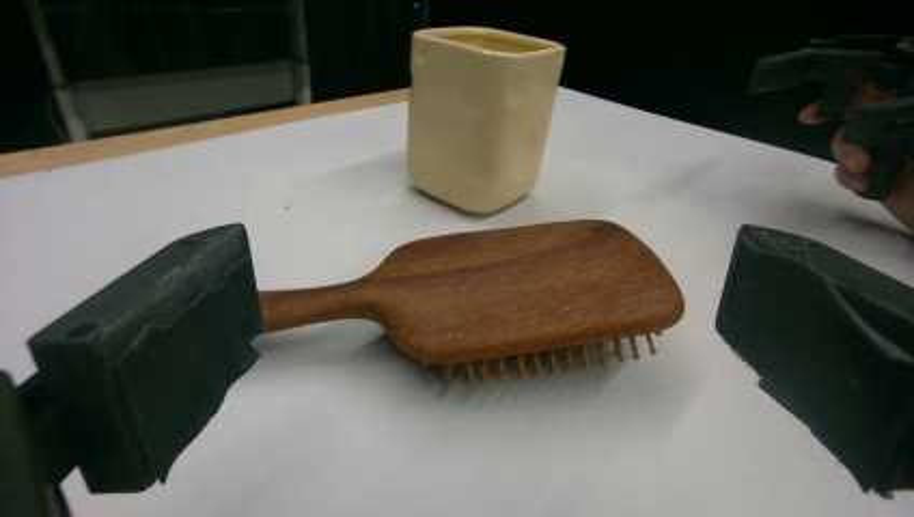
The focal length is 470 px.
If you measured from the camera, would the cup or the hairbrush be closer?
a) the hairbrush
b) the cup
a

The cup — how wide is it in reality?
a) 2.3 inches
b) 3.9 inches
b

